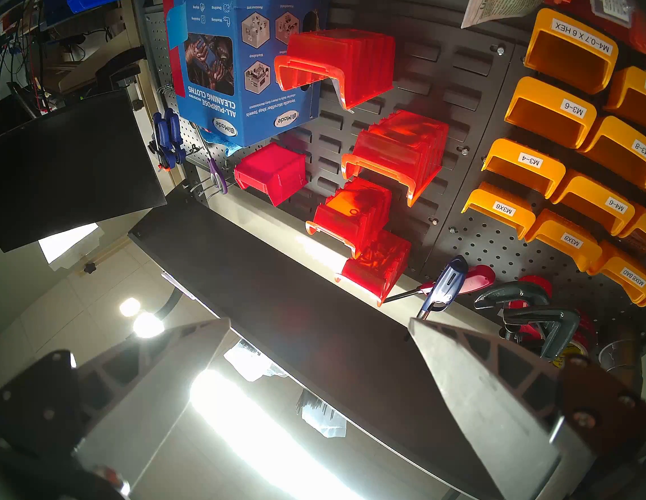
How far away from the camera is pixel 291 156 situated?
59.9 centimetres

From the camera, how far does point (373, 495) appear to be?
143.8cm

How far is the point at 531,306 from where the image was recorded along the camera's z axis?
1.132 ft

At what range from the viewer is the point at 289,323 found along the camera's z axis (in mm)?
762

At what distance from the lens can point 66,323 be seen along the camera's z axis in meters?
2.00

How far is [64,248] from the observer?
3.321ft

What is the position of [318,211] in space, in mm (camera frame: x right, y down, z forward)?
(-7, -68, 485)

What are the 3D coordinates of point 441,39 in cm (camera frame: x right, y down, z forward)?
(16.2, -28.7, 33.1)

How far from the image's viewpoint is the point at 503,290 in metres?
0.37

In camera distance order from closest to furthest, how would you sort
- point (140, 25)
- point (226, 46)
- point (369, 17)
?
point (226, 46), point (369, 17), point (140, 25)

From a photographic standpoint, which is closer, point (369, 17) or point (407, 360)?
point (369, 17)

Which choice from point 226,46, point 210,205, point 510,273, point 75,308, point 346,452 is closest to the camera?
point 226,46

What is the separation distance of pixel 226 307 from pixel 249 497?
152.6 cm

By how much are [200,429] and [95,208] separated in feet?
5.38

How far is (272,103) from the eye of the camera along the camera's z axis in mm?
394

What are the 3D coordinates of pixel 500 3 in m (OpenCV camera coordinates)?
(0.171, -0.236, 0.203)

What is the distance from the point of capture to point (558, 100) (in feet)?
0.78

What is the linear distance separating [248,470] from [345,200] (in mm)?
1899

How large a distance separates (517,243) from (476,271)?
108 millimetres

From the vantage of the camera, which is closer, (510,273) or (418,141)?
(418,141)

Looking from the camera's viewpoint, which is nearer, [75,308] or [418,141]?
[418,141]

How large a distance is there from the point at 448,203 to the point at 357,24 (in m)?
0.33

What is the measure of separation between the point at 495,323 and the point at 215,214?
38.74 inches
